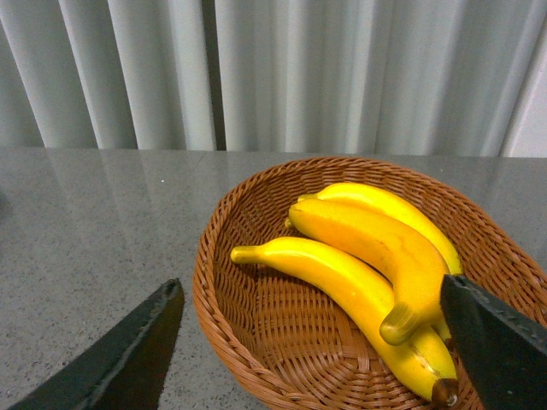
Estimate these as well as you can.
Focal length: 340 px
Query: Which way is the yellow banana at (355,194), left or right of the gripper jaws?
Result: right
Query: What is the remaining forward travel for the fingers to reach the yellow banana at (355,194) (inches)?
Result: ~10.6in
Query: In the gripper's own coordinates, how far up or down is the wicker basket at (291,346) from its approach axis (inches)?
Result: 5.8in down
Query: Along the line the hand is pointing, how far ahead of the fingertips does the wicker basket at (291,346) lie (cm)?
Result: ~9.3cm
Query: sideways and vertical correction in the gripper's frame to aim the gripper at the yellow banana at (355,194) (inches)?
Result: 3.3in right; 4.3in down
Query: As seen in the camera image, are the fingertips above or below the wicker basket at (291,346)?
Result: above
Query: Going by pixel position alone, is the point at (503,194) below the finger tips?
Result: no
